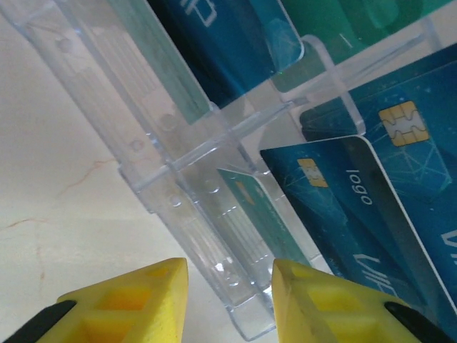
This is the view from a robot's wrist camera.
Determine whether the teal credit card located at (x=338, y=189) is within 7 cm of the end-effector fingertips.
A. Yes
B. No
A
